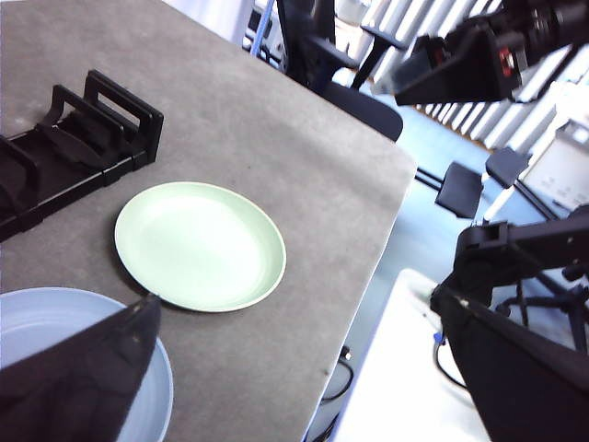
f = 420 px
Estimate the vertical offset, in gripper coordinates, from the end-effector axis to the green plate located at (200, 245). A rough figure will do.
14 centimetres down
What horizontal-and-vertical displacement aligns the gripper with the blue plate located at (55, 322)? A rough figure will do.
22 centimetres to the left, 15 centimetres down
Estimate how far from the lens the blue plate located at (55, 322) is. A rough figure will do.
about 38 centimetres
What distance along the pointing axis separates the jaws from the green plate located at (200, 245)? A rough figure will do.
about 36 centimetres
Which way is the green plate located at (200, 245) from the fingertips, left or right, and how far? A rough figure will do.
13 centimetres to the left
